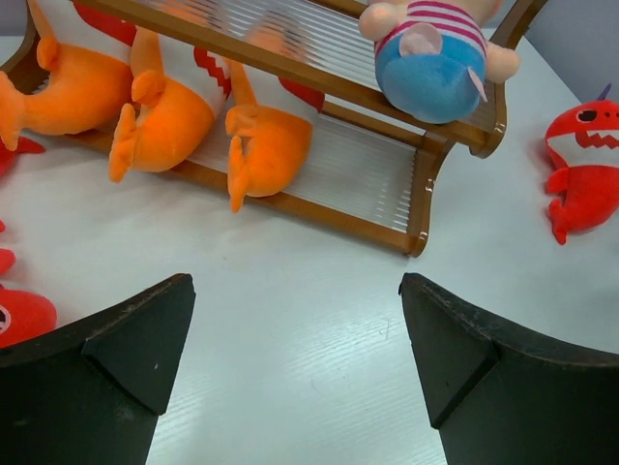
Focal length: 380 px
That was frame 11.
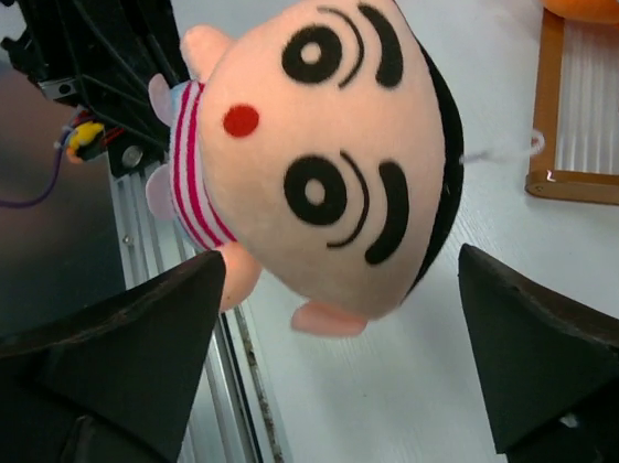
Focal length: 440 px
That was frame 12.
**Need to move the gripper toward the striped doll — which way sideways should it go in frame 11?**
right

